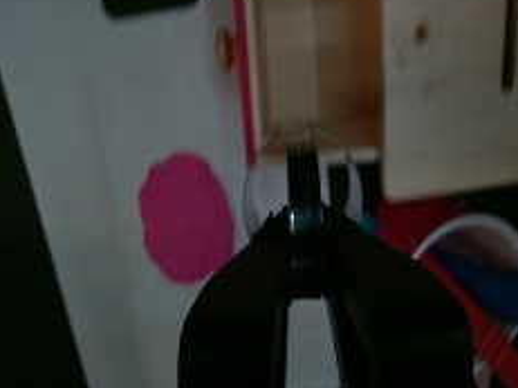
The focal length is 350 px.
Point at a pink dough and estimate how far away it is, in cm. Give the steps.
Position in the image: (187, 211)
Edges: (144, 222), (228, 212)
Size in pixels = √((228 - 144)² + (222 - 212)²) = 85 px
Physical size ≈ 8.2 cm
Depth = focal length · physical size / size in pixels = 350 · 8.2 / 85 = 33.8 cm
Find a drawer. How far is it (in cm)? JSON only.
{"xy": [433, 34], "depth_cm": 19.7}
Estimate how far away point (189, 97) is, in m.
0.309
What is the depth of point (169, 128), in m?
0.315
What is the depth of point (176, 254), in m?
0.345
